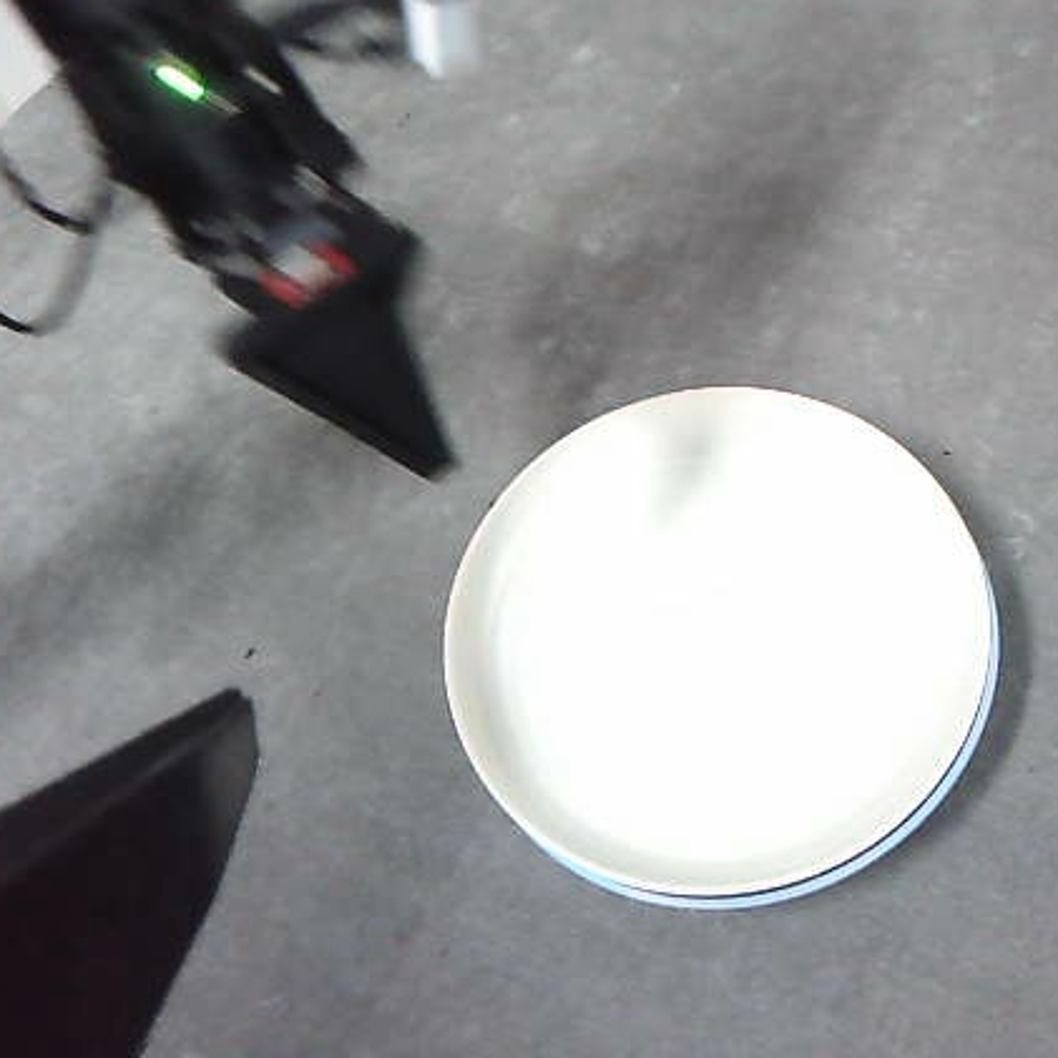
[request] Estimate the white plate at (x=722, y=634)'s real width, not how big it looks in the image. [inches]
[reply] 8.2 inches
[request] In three-dimensional space, how far apart are the narrow blue crescent at (x=983, y=717) and the white plate at (x=722, y=634), in inches?
[reply] 4.1 inches
[request] If I'm looking through this camera, how far away is the narrow blue crescent at (x=983, y=717), in inches?
[reply] 15.2 inches
